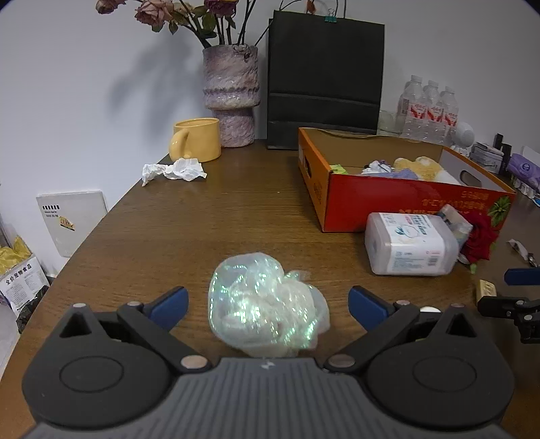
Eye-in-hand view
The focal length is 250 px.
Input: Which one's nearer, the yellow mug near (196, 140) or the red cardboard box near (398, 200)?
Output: The red cardboard box
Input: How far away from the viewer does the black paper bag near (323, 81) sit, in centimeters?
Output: ~48.0 centimeters
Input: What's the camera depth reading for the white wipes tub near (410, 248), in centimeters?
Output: ~19.6 centimeters
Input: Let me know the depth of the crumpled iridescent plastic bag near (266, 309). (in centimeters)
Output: ~13.8 centimeters
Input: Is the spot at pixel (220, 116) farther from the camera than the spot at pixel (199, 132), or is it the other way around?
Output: The spot at pixel (220, 116)
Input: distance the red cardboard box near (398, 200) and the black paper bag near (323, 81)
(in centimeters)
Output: ~36.7 centimeters
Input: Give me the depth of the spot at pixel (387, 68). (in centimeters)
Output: ~54.1 centimeters
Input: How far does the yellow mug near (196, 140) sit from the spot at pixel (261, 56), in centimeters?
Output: ~29.1 centimeters
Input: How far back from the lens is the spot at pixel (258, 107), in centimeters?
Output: ~60.1 centimeters
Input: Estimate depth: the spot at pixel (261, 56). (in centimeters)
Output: ~52.6 centimeters
